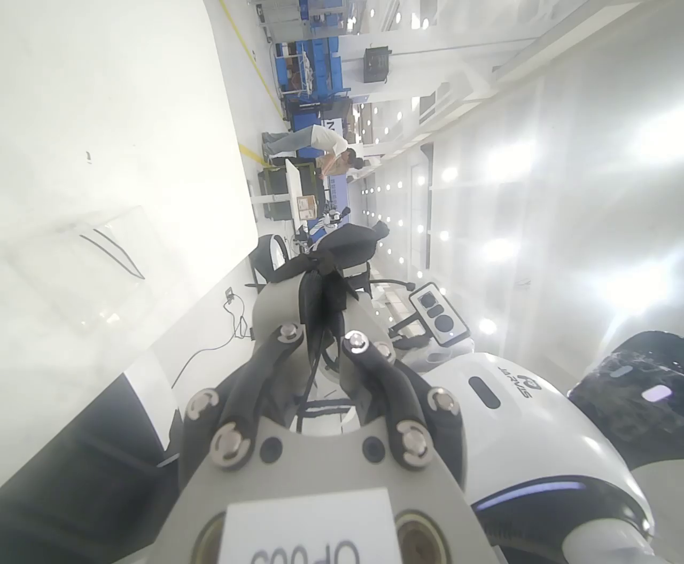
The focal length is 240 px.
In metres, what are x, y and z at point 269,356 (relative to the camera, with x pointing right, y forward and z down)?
(-0.022, 0.086, 0.027)

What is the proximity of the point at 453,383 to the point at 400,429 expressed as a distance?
487 millimetres

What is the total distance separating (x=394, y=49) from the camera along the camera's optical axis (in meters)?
4.632

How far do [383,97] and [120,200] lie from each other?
630.0 cm

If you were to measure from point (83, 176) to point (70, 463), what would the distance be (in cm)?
61.4

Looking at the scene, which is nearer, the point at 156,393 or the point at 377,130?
the point at 156,393

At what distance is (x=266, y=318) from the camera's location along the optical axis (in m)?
0.114

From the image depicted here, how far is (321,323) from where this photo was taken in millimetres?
126

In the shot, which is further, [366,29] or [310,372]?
[366,29]

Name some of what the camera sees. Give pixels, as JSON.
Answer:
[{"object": "clear plastic bag", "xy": [80, 266]}]

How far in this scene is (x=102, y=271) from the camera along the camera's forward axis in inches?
9.41

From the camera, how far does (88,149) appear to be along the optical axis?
239 mm

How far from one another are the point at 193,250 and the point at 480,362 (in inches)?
22.84

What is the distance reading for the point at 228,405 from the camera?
0.229 ft

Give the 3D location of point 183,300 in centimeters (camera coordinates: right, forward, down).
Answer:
(-22.0, 36.0, 3.1)

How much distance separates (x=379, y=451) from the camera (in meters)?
0.063

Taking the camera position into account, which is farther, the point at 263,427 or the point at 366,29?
the point at 366,29

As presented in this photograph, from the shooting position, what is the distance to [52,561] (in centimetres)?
41.6
